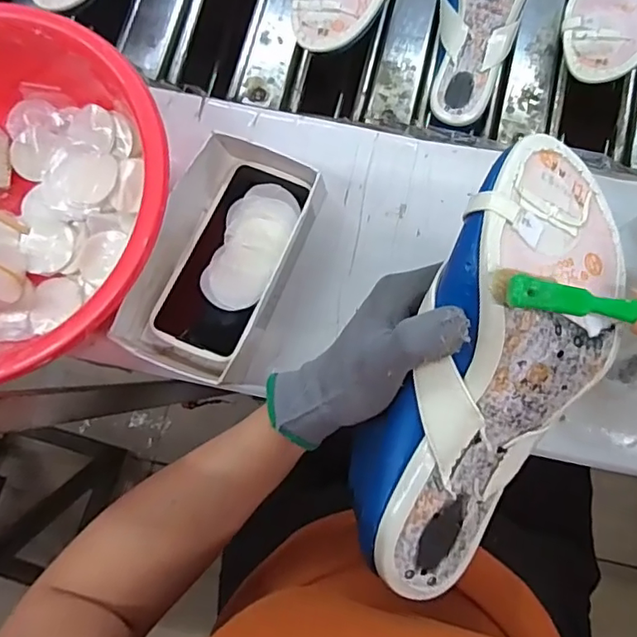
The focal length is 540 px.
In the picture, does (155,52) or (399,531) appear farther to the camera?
(155,52)

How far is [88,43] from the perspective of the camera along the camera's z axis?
1.334 feet

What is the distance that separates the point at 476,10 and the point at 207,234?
0.328 m

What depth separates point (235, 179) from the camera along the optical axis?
1.590ft

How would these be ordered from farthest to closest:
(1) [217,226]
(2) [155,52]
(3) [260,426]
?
(2) [155,52]
(1) [217,226]
(3) [260,426]

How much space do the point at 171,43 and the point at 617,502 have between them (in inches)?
49.64

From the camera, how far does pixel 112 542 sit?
1.189 ft

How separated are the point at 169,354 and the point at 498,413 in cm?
30.9

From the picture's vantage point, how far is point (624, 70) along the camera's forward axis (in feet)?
1.398

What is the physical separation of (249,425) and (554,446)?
0.255m

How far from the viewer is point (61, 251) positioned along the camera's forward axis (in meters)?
0.501

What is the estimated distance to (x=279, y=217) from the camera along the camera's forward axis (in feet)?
1.498

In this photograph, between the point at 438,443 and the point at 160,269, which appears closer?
the point at 438,443

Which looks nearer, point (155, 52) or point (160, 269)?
point (160, 269)

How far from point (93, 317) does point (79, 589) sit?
0.163 m

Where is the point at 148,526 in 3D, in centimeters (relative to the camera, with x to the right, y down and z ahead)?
(-9.6, 12.0, 35.7)

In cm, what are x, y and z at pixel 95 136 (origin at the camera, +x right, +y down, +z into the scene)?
(-19.6, -16.7, 50.2)

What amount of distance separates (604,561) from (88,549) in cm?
124.9

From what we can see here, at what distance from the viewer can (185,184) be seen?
1.508 feet

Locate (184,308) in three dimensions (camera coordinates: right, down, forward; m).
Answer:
(-0.105, -0.012, 0.463)

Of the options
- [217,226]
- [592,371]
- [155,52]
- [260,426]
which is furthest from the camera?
[155,52]

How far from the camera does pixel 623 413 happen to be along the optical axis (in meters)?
0.430

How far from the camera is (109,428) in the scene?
1.372 m
